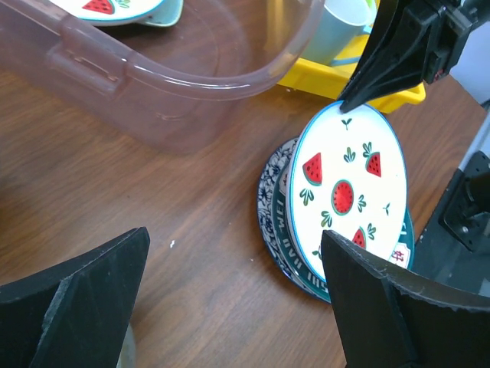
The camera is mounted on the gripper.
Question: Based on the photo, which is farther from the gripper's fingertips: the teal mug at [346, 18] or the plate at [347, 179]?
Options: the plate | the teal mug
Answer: the teal mug

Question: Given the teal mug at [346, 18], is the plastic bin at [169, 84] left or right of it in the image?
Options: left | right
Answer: left

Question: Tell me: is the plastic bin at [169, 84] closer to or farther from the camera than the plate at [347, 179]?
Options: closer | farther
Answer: closer

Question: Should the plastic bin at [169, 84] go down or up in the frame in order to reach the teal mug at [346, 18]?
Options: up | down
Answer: up

